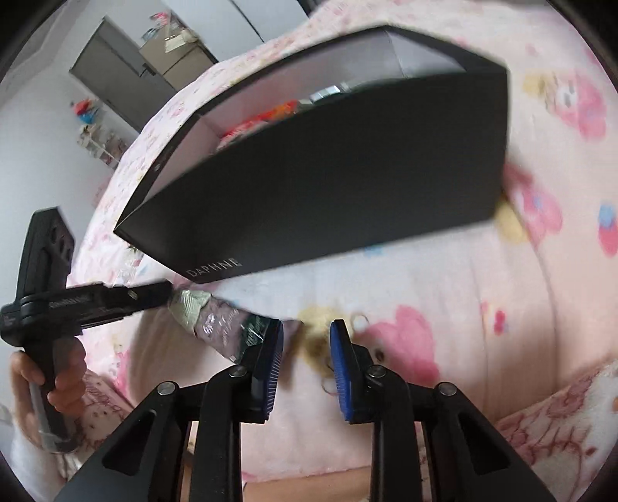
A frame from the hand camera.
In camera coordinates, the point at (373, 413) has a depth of 6.2 cm.
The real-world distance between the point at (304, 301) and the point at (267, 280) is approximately 4.2 cm.
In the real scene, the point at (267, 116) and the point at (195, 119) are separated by 11.3 cm, point to point.
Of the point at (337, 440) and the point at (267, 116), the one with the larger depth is the point at (267, 116).
